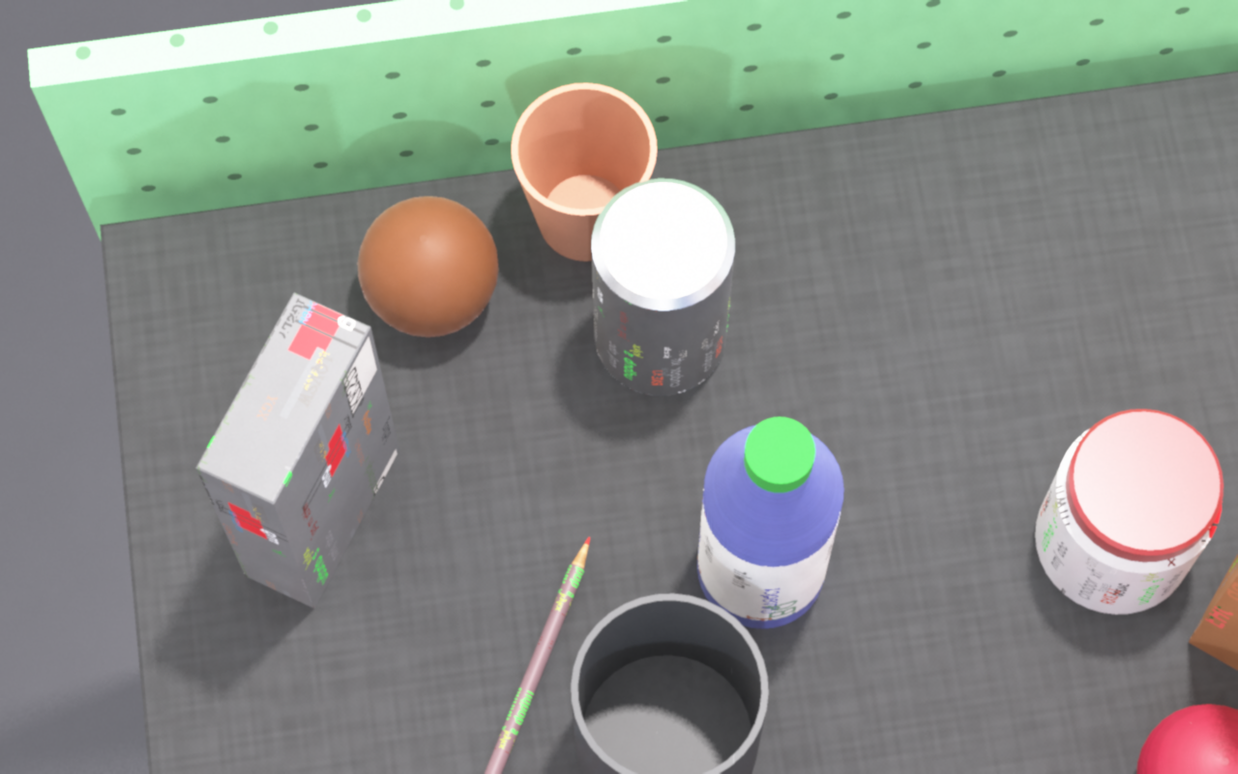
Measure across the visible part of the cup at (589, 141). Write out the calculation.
True span ≈ 7.4 cm
Edge pixels: (535, 218), (624, 93)
Apparent span = √((624 - 535)² + (218 - 93)²) = 153 px
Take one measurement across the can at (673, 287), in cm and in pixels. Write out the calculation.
True span ≈ 6.4 cm
Edge pixels: (593, 287), (730, 287)
Apparent span = 730 - 593 = 137 px
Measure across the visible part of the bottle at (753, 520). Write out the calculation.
True span ≈ 6.0 cm
Edge pixels: (701, 515), (835, 530)
Apparent span = √((835 - 701)² + (530 - 515)²) = 135 px
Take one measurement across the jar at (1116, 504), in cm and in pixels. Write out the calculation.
True span ≈ 7.4 cm
Edge pixels: (1056, 474), (1203, 548)
Apparent span = √((1203 - 1056)² + (548 - 474)²) = 165 px
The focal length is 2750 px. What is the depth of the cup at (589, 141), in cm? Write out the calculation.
Depth = focal length · true span / apparent span = 2750 · 7.4 / 153 = 133.0 cm
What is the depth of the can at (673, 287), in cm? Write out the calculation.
Depth = focal length · true span / apparent span = 2750 · 6.4 / 137 = 128.5 cm
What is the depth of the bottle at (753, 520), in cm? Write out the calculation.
Depth = focal length · true span / apparent span = 2750 · 6.0 / 135 = 122.2 cm
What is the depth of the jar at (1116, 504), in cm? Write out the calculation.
Depth = focal length · true span / apparent span = 2750 · 7.4 / 165 = 123.3 cm
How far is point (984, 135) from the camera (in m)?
1.416
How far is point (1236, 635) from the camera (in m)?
1.277
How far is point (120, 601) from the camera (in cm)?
227.4
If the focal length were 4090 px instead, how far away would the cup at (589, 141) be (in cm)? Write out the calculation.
Depth = focal length · true span / apparent span = 4090 · 7.4 / 153 = 197.8 cm
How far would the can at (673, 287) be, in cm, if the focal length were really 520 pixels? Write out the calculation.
Depth = focal length · true span / apparent span = 520 · 6.4 / 137 = 24.3 cm
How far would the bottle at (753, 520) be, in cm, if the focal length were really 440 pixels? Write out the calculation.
Depth = focal length · true span / apparent span = 440 · 6.0 / 135 = 19.6 cm
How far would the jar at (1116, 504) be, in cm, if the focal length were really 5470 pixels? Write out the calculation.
Depth = focal length · true span / apparent span = 5470 · 7.4 / 165 = 245.3 cm
